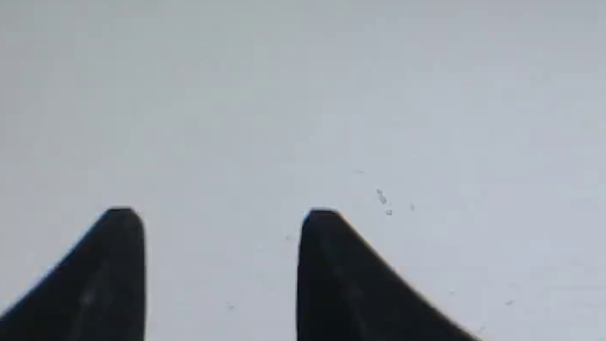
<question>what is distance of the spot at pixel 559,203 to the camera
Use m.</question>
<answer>0.42 meters</answer>
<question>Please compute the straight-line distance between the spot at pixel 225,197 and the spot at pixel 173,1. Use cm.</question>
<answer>27 centimeters</answer>
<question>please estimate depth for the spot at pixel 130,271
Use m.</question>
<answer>0.10 meters</answer>
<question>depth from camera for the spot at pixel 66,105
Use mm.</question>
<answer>523 millimeters</answer>
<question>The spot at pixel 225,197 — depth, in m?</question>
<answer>0.44 meters</answer>
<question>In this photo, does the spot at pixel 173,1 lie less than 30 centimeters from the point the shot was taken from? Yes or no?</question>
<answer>No</answer>
